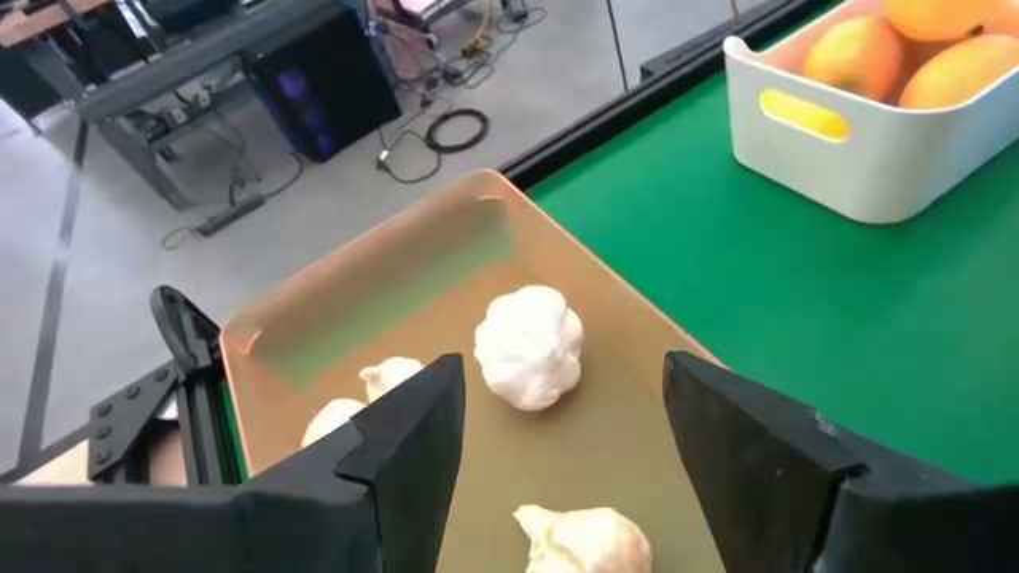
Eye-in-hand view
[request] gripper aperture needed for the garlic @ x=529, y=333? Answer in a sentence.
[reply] I'd put it at 5.4 centimetres.
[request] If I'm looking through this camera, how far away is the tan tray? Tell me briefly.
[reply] Approximately 33.7 centimetres.
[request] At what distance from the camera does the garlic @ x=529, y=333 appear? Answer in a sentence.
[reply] The depth is 25.2 centimetres.
